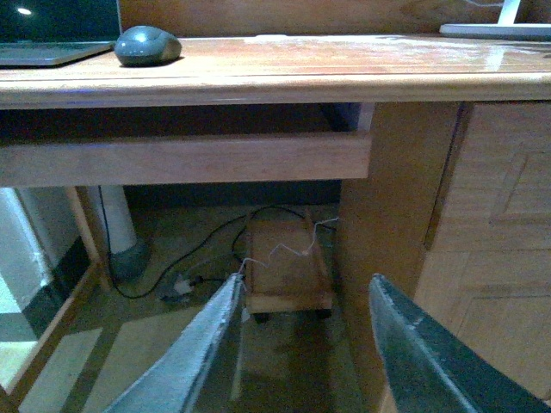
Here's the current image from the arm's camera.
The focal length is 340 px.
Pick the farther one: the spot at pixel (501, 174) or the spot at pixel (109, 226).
I'd go with the spot at pixel (109, 226).

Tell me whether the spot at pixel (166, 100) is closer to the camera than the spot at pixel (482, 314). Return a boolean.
True

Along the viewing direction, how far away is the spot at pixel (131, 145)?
Estimated at 34.1 cm.

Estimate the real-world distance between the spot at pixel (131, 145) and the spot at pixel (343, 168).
My estimate is 21.6 cm.

